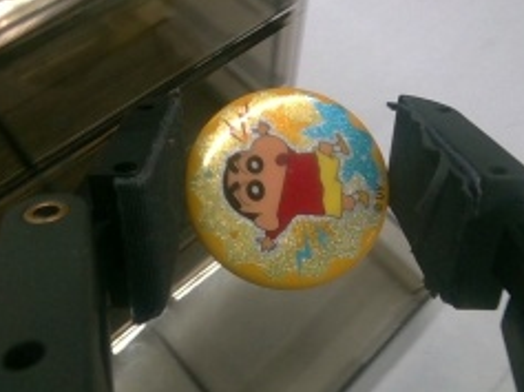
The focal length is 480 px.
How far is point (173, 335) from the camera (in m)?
0.152
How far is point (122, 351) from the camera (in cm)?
14.9
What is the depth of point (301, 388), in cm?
14.5
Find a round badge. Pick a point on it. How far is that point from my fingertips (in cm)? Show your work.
Where the fingertips would meet: at (277, 158), depth ~ 10.8 cm
Round badge: at (286, 171), depth ~ 9.3 cm
Ahead = object depth - fingertip depth = 9.3 - 10.8 = -1.5 cm
Right of the fingertips ~ 0.1 cm
Down from the fingertips ~ 0.3 cm
Straight-line distance = sqrt(ahead**2 + right**2 + down**2) = sqrt((-1.5)**2 + 0.1**2 + 0.3**2) = 1.5 cm
